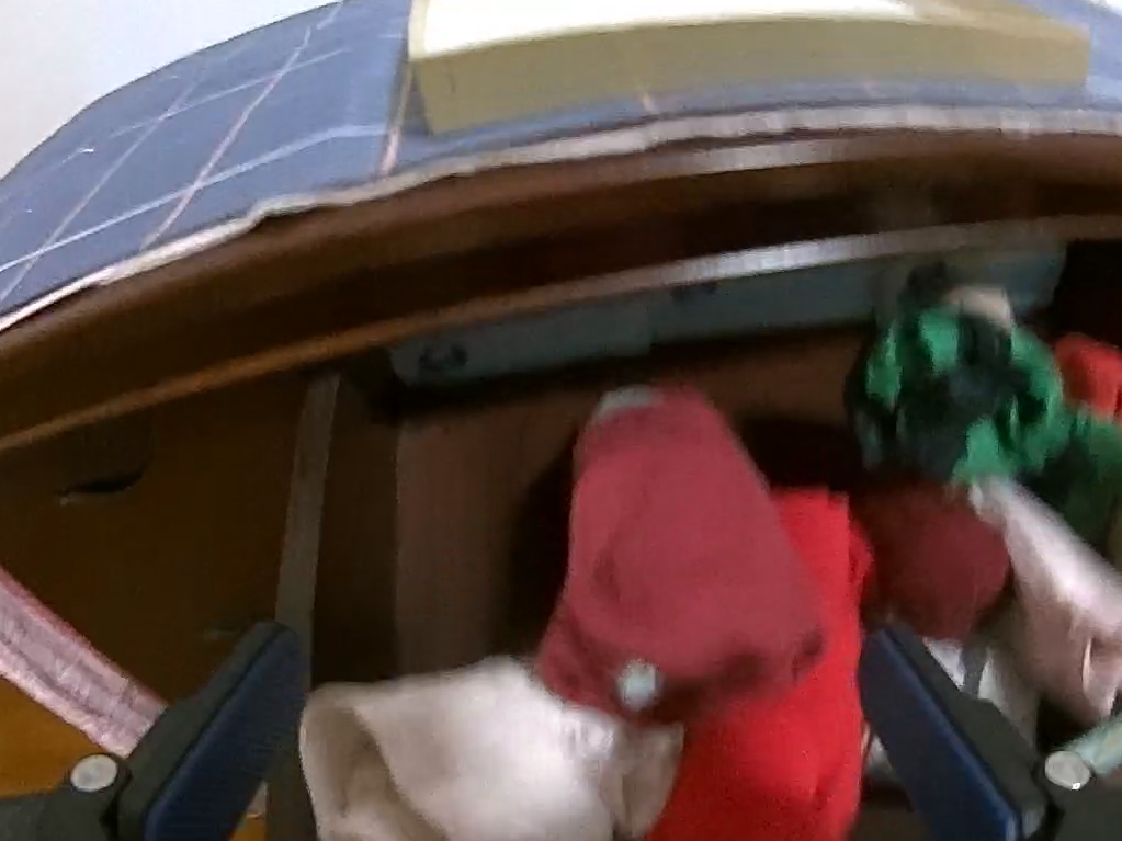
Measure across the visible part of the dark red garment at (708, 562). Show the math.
True size ≈ 8.0 cm
Edge pixels: (569, 537), (809, 581)
Size in the image = √((809 − 569)² + (581 − 537)²) = 244 px
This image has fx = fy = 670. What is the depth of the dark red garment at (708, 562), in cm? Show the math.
Depth = focal length × true size / size in the image = 670 × 8.0 / 244 = 22.0 cm
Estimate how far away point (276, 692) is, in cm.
9.5
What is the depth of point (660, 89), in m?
0.212
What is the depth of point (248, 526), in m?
0.302
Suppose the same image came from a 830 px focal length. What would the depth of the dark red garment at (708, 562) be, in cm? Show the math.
Depth = focal length × true size / size in the image = 830 × 8.0 / 244 = 27.2 cm
